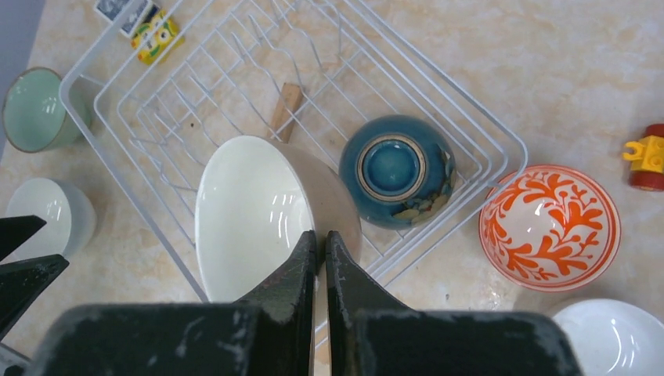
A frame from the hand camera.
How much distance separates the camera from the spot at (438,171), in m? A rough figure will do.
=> The z-distance from the camera to the spot at (438,171) is 0.31 m.
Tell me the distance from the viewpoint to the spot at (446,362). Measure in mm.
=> The spot at (446,362) has a depth from the camera of 31 mm.
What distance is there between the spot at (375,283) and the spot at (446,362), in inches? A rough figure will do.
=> Between the spot at (375,283) and the spot at (446,362), the distance is 2 in.
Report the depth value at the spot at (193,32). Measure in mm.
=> The distance between the lens and the spot at (193,32) is 480 mm.
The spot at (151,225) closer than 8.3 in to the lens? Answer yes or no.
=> No.
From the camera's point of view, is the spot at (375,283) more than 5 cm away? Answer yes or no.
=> Yes.
